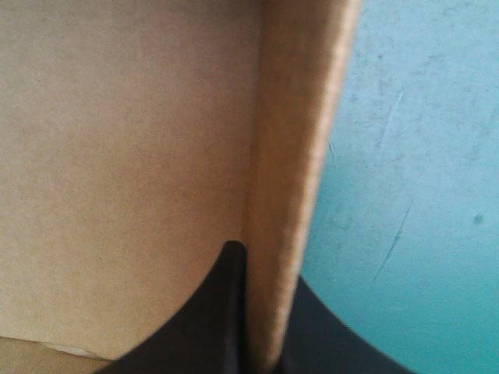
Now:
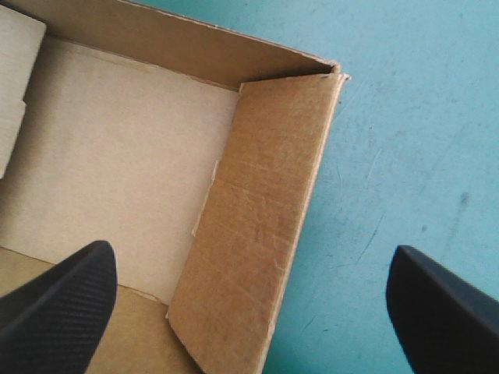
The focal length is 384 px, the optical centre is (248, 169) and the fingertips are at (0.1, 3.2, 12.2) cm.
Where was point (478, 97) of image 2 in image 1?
out of view
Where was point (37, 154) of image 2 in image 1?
out of view
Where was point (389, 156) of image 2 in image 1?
[416, 104]
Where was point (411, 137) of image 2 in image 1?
[453, 64]
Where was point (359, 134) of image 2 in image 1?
[362, 70]
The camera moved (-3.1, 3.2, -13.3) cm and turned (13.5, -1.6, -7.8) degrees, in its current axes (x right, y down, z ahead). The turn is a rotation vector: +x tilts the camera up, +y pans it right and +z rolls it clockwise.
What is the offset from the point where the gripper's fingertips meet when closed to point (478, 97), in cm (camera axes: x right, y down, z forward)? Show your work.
In image 1: out of view, so can't triangulate
Depth by eye ≈ 30.3 cm
Right of the camera ≈ 17.9 cm
Down from the camera ≈ -5.6 cm
Offset = (right, down, depth) - fingertips = (17.9, -5.6, 30.3) - (0.1, 3.2, 12.2) = (17.8, -8.8, 18.1) cm
Between the fingers? no
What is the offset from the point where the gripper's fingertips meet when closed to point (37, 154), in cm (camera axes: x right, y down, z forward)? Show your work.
In image 1: out of view, so can't triangulate
Depth by eye ≈ 29.6 cm
Right of the camera ≈ -16.0 cm
Down from the camera ≈ -1.1 cm
Offset = (right, down, depth) - fingertips = (-16.0, -1.1, 29.6) - (0.1, 3.2, 12.2) = (-16.1, -4.3, 17.4) cm
Between the fingers? no
